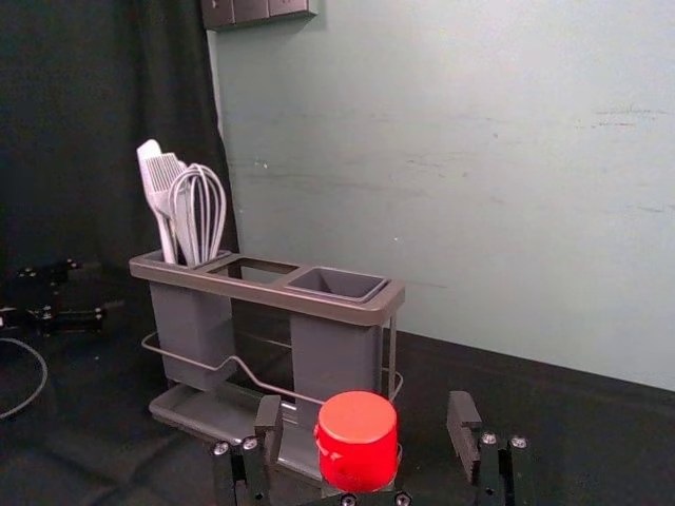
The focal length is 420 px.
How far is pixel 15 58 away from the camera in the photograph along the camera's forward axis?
71.0cm

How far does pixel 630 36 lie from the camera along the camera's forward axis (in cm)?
59.2

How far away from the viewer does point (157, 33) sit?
2.802 ft

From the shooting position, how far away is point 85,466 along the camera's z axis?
0.349m

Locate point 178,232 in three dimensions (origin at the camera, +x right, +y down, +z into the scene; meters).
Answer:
(-0.136, -0.019, 0.357)

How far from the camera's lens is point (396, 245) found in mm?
856

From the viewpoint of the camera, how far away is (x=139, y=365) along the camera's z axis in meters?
0.493

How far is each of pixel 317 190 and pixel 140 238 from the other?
415 mm

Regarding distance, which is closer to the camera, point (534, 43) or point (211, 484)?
point (211, 484)

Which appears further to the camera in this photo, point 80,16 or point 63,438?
point 80,16

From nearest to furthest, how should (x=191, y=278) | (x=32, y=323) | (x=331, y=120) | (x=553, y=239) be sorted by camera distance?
(x=191, y=278) → (x=32, y=323) → (x=553, y=239) → (x=331, y=120)

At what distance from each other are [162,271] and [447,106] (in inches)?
23.16

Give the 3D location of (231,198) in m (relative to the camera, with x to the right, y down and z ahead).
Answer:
(-0.256, -0.135, 1.011)

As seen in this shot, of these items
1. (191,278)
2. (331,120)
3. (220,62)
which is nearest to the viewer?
(191,278)

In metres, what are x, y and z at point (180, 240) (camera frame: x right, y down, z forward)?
(-0.135, -0.011, 0.358)

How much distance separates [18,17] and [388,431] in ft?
3.012

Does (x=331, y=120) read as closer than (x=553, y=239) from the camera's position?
No

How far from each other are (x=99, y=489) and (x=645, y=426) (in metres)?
0.479

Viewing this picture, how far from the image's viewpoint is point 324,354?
0.296 m

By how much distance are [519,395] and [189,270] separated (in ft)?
1.146

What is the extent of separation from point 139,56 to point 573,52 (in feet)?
2.628

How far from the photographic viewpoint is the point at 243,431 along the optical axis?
377mm

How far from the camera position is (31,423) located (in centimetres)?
39.8
